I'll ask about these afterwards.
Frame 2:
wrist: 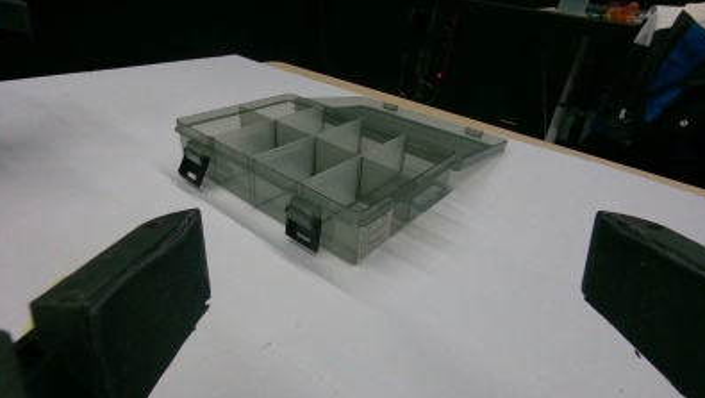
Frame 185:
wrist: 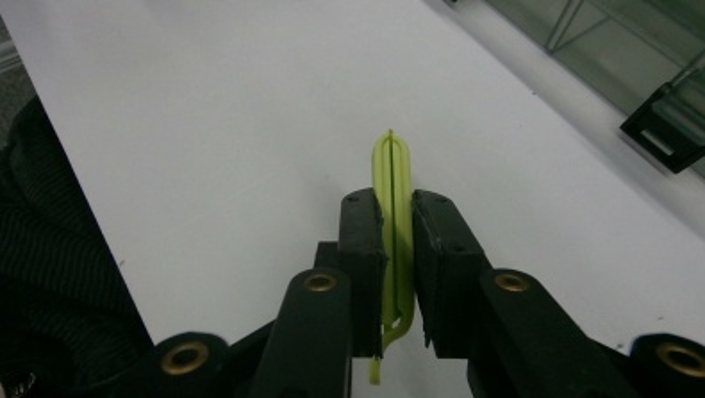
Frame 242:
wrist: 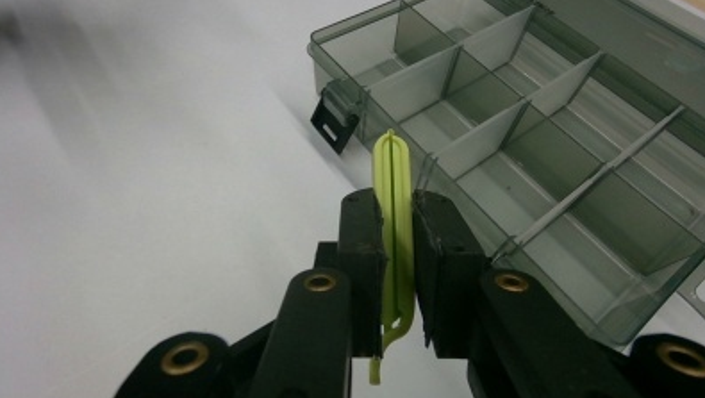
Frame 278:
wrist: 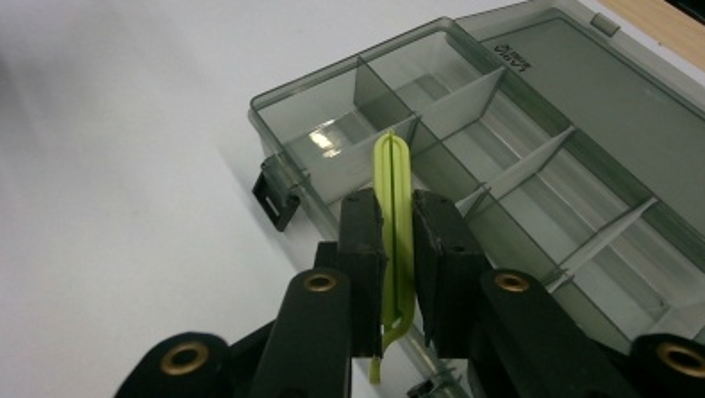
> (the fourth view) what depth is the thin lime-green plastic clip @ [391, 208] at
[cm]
Approximately 8.9 cm
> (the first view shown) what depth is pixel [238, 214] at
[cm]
Approximately 28.5 cm
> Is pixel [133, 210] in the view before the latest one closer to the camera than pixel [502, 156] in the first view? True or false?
True
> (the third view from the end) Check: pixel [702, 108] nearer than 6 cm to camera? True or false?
False
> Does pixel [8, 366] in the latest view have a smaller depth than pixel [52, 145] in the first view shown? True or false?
True
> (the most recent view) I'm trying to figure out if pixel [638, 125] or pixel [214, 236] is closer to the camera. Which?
Pixel [214, 236]
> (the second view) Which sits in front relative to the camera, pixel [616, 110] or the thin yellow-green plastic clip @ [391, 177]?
The thin yellow-green plastic clip @ [391, 177]
